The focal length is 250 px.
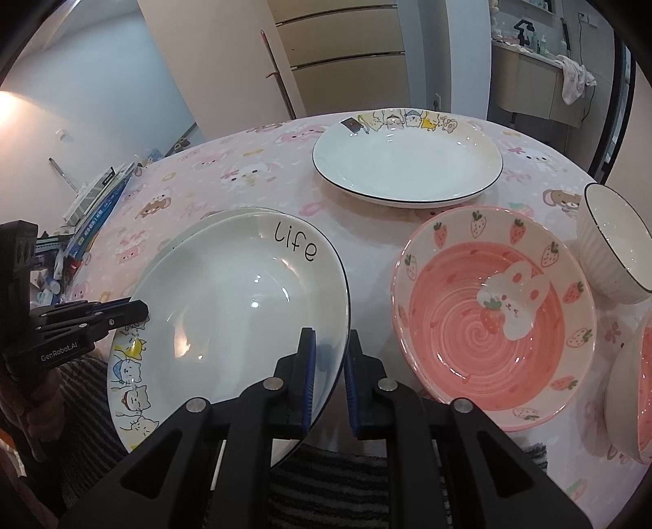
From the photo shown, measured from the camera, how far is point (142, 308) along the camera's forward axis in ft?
0.570

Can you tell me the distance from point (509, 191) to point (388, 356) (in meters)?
0.216

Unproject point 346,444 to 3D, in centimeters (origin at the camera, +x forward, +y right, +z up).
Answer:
(12.3, 1.3, -10.3)

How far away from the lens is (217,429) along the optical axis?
6.0 cm

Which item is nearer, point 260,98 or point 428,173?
point 428,173

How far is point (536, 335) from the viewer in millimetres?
113

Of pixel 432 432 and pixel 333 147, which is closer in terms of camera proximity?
pixel 432 432

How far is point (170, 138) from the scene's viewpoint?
8.262ft

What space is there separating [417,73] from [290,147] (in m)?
1.542

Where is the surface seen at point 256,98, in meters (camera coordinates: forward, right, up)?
(1.253, -0.425, 1.087)

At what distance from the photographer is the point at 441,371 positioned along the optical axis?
0.416 ft

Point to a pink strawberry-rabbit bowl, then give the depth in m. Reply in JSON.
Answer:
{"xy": [493, 318], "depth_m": 0.136}

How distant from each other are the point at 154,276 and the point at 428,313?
23.0 centimetres

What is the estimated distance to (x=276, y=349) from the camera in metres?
0.154

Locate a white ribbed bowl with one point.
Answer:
[615, 244]

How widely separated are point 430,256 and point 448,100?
1390mm

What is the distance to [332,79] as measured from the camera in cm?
88.0

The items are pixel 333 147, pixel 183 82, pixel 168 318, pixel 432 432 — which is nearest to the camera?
pixel 432 432

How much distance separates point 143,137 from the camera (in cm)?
206.0
